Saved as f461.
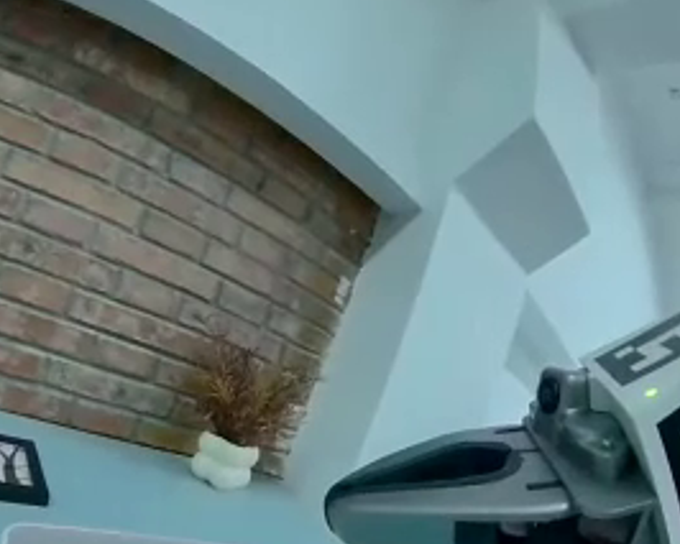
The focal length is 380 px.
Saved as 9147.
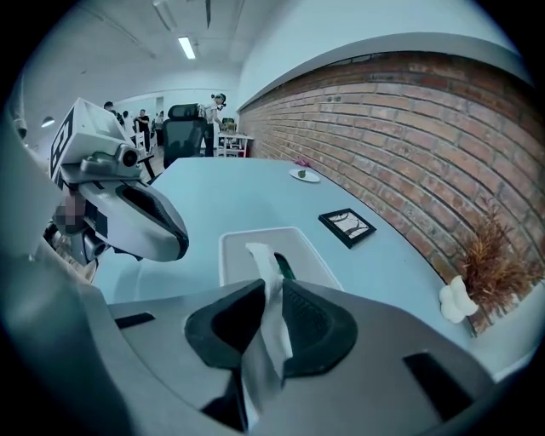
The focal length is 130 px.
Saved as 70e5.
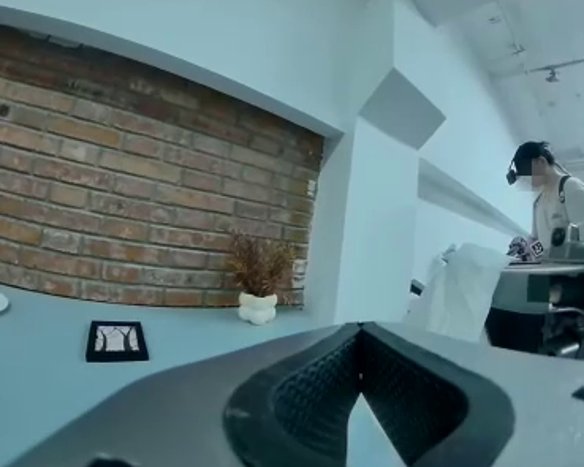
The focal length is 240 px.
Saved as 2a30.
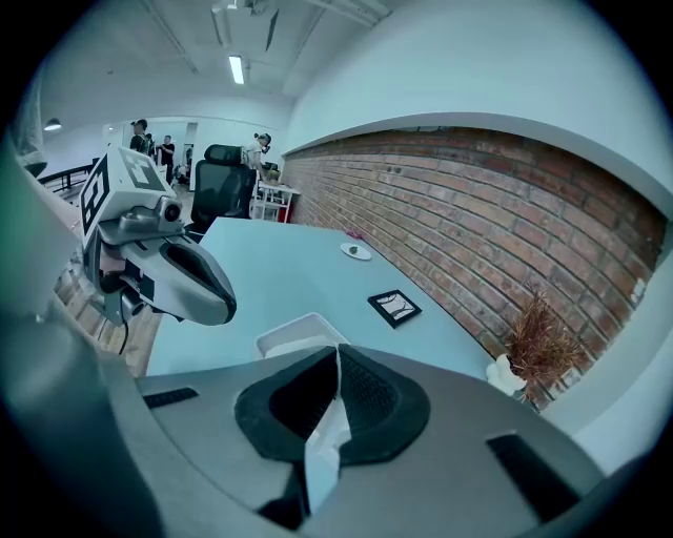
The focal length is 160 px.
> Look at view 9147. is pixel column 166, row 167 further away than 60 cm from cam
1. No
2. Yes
2
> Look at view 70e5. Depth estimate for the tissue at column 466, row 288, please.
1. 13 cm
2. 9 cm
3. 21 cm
1
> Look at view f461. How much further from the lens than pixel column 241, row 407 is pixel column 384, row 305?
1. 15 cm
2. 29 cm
2
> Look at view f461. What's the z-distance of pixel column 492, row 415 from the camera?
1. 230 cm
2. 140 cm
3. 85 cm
2
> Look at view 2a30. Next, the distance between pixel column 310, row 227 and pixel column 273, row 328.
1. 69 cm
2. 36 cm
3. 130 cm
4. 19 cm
1
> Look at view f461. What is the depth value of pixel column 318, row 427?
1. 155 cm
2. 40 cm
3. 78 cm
3
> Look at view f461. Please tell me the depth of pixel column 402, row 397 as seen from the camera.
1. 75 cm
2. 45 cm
1
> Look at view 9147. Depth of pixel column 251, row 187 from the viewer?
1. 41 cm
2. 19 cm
1
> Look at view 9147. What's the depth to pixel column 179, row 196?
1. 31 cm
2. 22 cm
1
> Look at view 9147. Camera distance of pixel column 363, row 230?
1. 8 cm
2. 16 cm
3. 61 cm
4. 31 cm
4
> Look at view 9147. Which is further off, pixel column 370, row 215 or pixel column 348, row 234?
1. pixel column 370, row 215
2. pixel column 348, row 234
1
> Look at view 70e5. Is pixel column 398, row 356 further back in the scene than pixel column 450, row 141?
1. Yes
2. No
2
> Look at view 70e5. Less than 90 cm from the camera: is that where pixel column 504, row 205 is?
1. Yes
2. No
2
